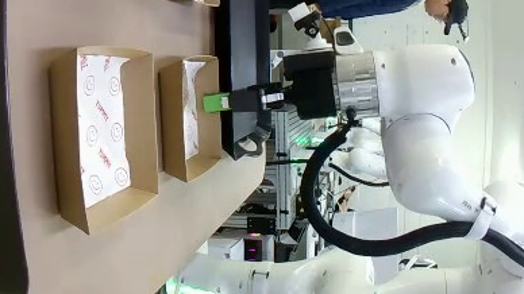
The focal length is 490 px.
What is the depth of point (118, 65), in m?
0.449
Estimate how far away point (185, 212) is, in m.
0.658
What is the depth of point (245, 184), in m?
0.977
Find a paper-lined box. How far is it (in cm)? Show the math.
Location: (91, 88)
Edges: (101, 46), (108, 223)
Size in pixels = sqrt((108 - 101)**2 + (223 - 46)**2) = 177 px
Real size ~ 15.7 cm
Depth = focal length * real size / size in pixels = 490 * 15.7 / 177 = 43.5 cm
